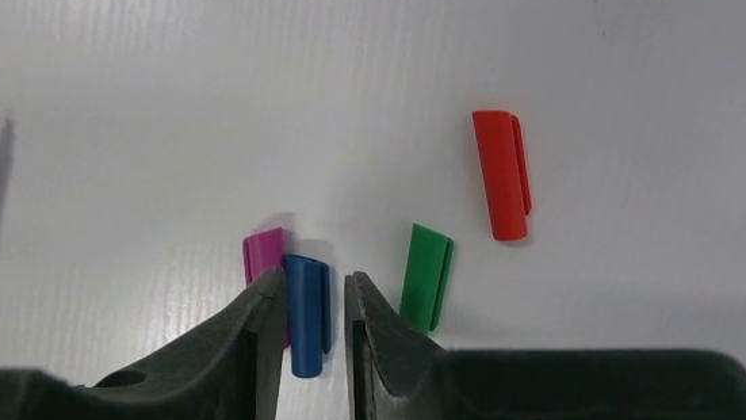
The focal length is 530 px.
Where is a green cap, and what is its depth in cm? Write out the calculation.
Position in the image: (427, 278)
Endpoints: (405, 276), (445, 282)
Size in the image = sqrt((445 - 405)^2 + (282 - 276)^2) = 40 px
Real size: about 1.4 cm
Depth = focal length * real size / size in the image = 530 * 1.4 / 40 = 18.6 cm
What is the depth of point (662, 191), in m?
0.17
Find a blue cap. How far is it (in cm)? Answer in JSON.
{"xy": [308, 316], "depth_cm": 17.6}
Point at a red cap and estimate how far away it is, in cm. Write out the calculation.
Position in the image: (501, 172)
Endpoints: (494, 110), (516, 239)
Size in the image = sqrt((516 - 494)^2 + (239 - 110)^2) = 131 px
Real size: about 4.1 cm
Depth = focal length * real size / size in the image = 530 * 4.1 / 131 = 16.6 cm
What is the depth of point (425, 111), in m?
0.17
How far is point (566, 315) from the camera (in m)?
0.18
